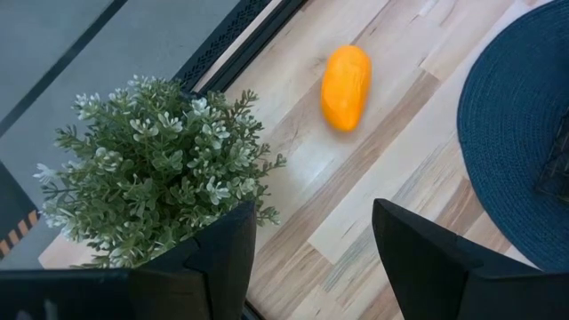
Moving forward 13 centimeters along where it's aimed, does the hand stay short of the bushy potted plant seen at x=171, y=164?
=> no
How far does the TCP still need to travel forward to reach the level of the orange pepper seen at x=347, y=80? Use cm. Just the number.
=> 26.0
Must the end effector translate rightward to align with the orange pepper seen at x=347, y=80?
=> yes
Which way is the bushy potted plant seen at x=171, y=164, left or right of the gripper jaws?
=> left
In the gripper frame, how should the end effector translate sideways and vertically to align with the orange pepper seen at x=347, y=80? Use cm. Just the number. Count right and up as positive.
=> (6.0, 3.1)
